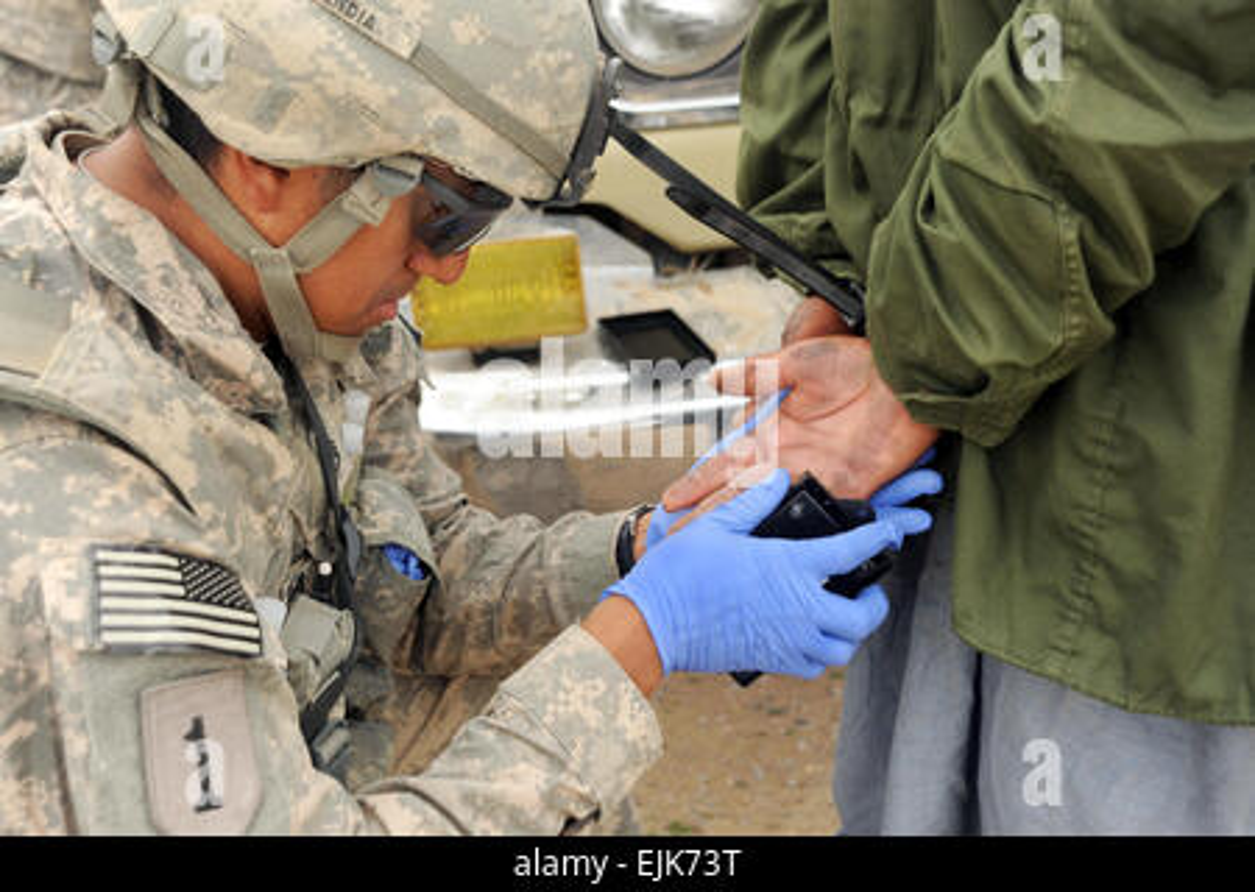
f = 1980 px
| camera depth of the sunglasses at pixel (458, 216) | 117 cm |
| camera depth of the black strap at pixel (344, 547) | 131 cm |
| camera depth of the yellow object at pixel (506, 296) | 161 cm |
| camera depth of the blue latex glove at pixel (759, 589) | 120 cm |
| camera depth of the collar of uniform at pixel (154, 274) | 113 cm |
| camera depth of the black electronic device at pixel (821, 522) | 120 cm |
